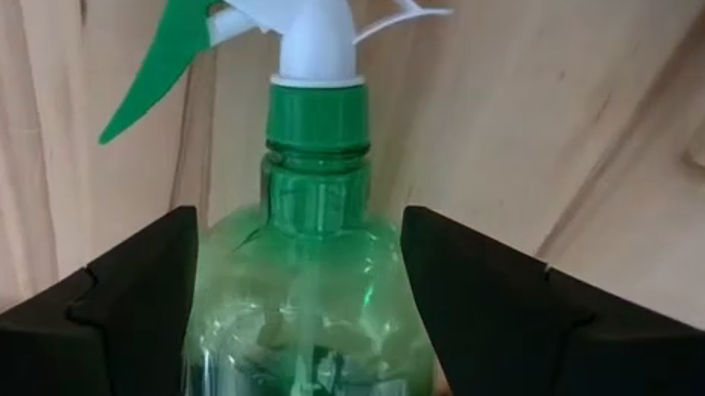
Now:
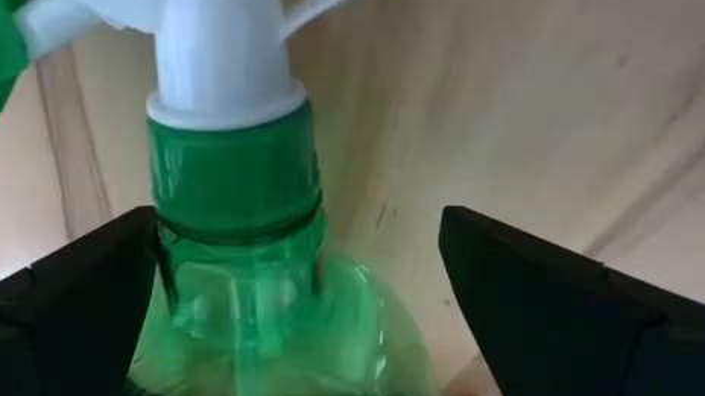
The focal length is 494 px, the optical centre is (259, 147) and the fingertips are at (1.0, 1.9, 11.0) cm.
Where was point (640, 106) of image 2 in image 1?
[572, 110]
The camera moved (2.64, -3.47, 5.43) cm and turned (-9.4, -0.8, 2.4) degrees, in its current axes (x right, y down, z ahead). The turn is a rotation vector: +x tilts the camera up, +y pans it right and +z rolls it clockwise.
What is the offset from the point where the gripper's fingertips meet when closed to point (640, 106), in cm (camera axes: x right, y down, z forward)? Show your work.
Same point in image 1: (572, 110)
Lens distortion: small
With the camera's turn undone = (572, 110) rotated by (9.4, 0.8, -2.4) degrees = (587, 12)
Shift in y = 12 − 106 = -94 px
Pixels from centre = 12 − 147 = -135 px
Depth = (focal length × move down − pixels from centre × move ahead) / shift = (494 × (-3.47) − (-135) × 5.43) / (-94) = (-1714.18 − (-733.05)) / (-94) = -981.13 / (-94) = 10.4 cm
Right of the camera = (x − centre x) × depth / focal length = (640 − 259) × 10.4 / 494 = 8.0 cm
Down from the camera = (y − centre y) × depth / focal length = (106 − 147) × 10.4 / 494 = -0.9 cm
Offset = (right, down, depth) − fingertips = (8.0, -0.9, 10.4) − (1.0, 1.9, 11.0) = (7.0, -2.8, -0.6) cm
Between the fingers? no
